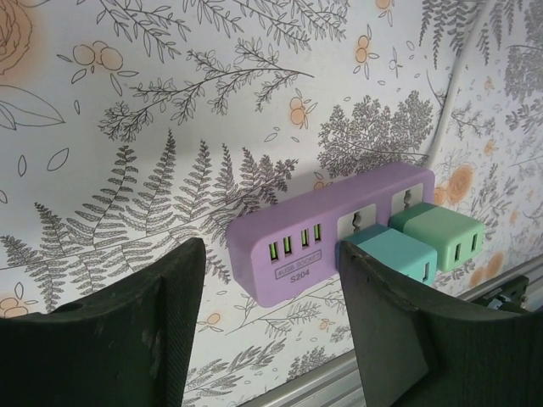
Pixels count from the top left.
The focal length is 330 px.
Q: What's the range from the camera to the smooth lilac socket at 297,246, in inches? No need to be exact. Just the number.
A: 8
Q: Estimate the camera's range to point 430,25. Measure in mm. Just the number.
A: 240
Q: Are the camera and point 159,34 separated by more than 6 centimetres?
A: Yes.
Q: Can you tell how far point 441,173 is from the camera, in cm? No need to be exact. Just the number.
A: 30
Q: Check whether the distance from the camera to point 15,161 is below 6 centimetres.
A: No.
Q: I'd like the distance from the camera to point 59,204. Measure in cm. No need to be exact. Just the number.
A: 15
